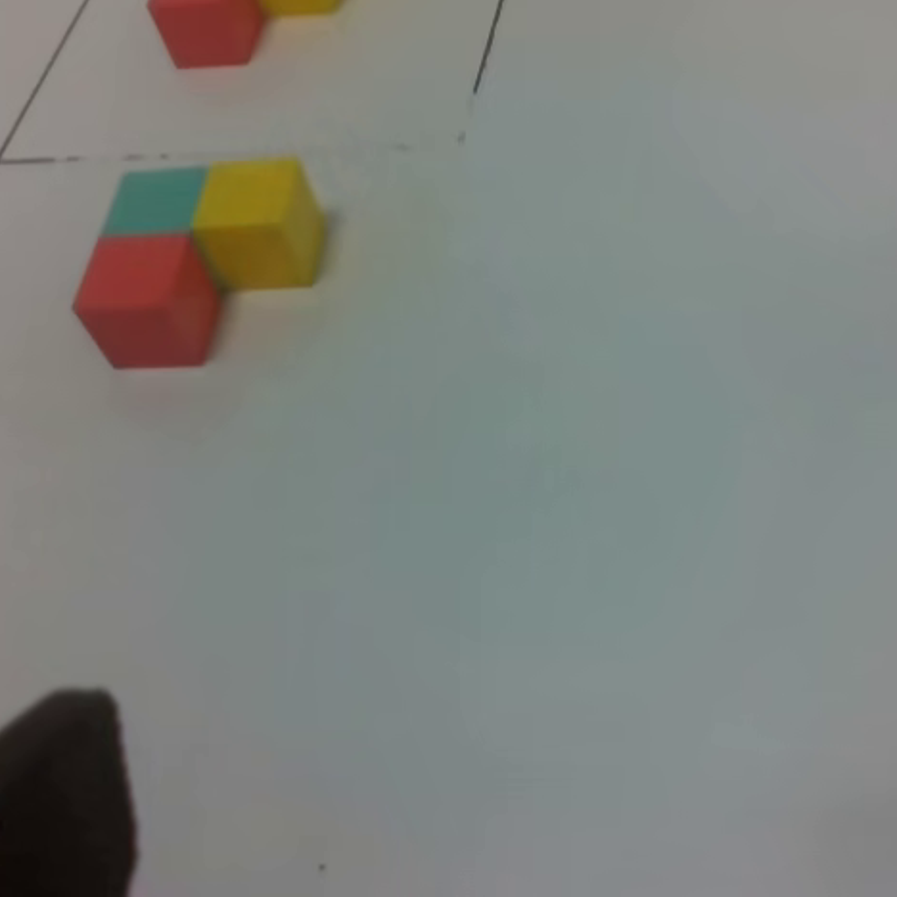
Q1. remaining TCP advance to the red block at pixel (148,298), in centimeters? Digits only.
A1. 36.2

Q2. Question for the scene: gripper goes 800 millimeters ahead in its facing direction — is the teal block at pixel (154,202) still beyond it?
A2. no

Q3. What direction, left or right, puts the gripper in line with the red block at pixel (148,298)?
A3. left

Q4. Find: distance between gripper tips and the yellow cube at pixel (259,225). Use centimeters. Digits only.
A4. 40.0

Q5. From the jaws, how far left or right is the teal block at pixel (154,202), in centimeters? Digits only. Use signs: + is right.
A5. -13.9

